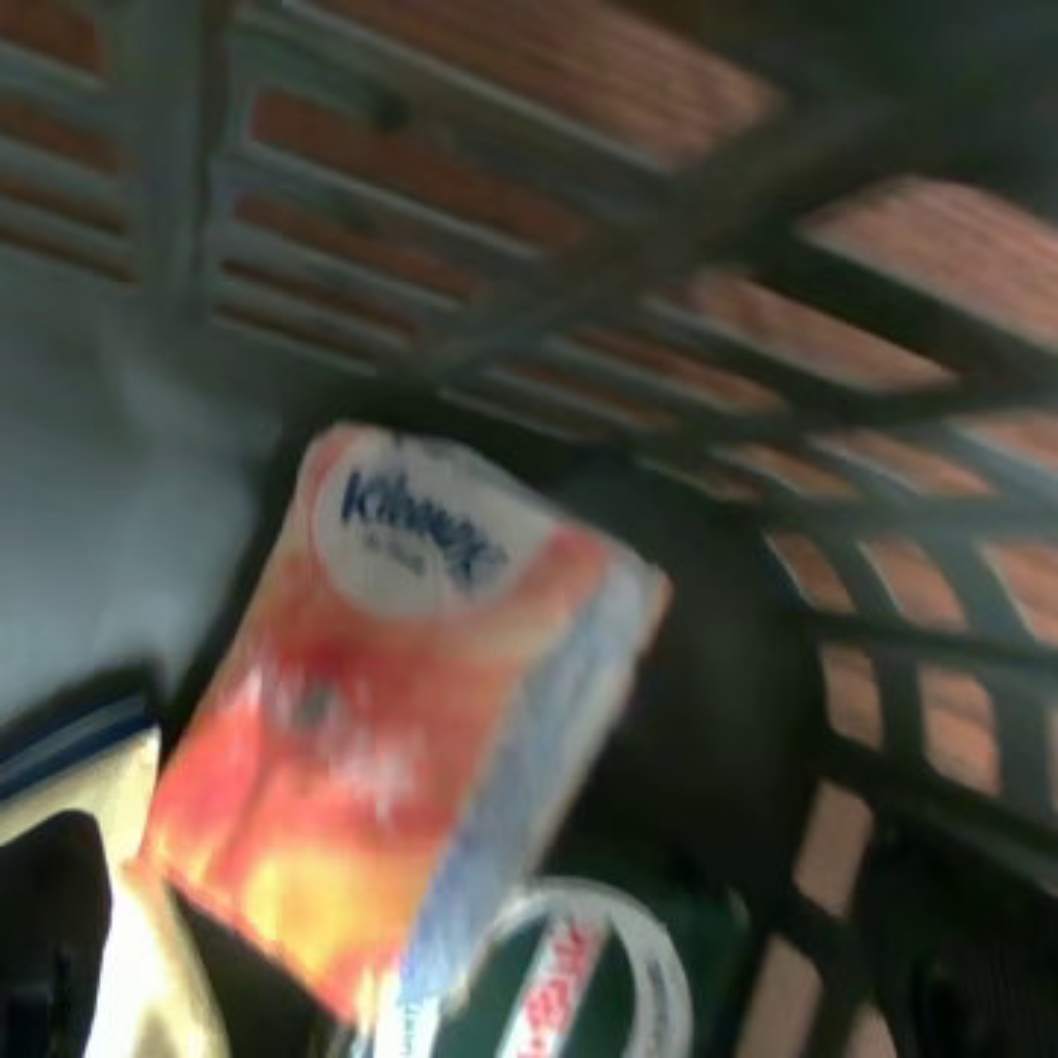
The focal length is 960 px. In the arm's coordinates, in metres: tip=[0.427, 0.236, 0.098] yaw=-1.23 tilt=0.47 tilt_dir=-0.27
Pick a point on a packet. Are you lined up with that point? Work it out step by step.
Packet: pixel (415, 700)
Going straight down, the gripper lands at: (396, 762)
Offset right in the image ~ 0.003 m
Offset up in the image ~ 0.008 m
Image right, in the arm's axes = (cos(yaw), sin(yaw)) = (cos(-1.23), sin(-1.23)) = (0.334, -0.942)
Image up, in the arm's axes = (-sin(yaw), cos(yaw)) = (0.942, 0.334)
Move = offset right * image right + offset up * image up = 0.003 * (0.334, -0.942) + 0.008 * (0.942, 0.334) = (0.009, 0.000) m
New position = tip + move = (0.427, 0.236) + (0.009, 0.000) = (0.436, 0.236) m
Distance to move = sqrt(0.009**2 + 0.000**2) = 0.009 m
Lined up (within 0.02 m)? 0.009 < 0.02, so yes
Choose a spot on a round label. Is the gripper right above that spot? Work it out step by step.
Round label: pixel (427, 533)
Going straight down, the gripper lands at: (396, 762)
Offset right in the image ~ 0.005 m
Offset up in the image ~ 0.030 m
Image right, in the arm's axes = (cos(yaw), sin(yaw)) = (cos(-1.23), sin(-1.23)) = (0.334, -0.942)
Image up, in the arm's axes = (-sin(yaw), cos(yaw)) = (0.942, 0.334)
Move = offset right * image right + offset up * image up = 0.005 * (0.334, -0.942) + 0.030 * (0.942, 0.334) = (0.030, 0.005) m
New position = tip + move = (0.427, 0.236) + (0.030, 0.005) = (0.457, 0.241) m
Distance to move = sqrt(0.030**2 + 0.005**2) = 0.030 m
Lined up (within 0.02 m)? 0.030 >= 0.02, so no
